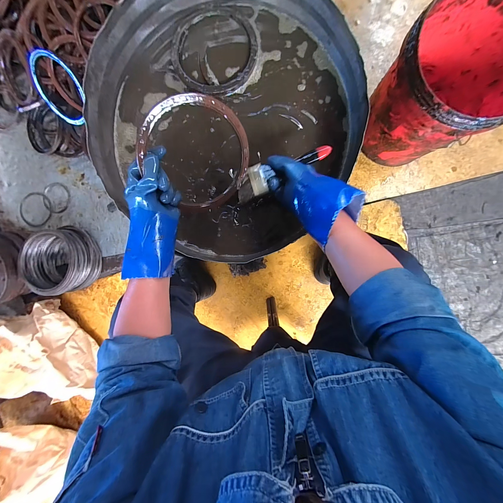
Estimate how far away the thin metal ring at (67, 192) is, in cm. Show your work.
Opposite edges: (57, 182), (57, 213)
Actual span: about 12.8 cm
Apparent span = 213 - 182 = 31 px
Focal length: about 210 px
Distance = focal length * actual span / apparent span = 210 * 12.8 / 31 = 86.7 cm
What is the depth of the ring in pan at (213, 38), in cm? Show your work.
Opposite edges: (217, 6), (218, 97)
Actual span: about 20.6 cm
Apparent span = sqrt((218 - 217)^2 + (97 - 6)^2) = 91 px
Distance = focal length * actual span / apparent span = 210 * 20.6 / 91 = 47.5 cm
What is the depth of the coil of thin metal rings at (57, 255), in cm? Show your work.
Opposite edges: (17, 261), (102, 261)
Actual span: about 31.2 cm
Apparent span = 102 - 17 = 85 px
Distance = focal length * actual span / apparent span = 210 * 31.2 / 85 = 77.1 cm
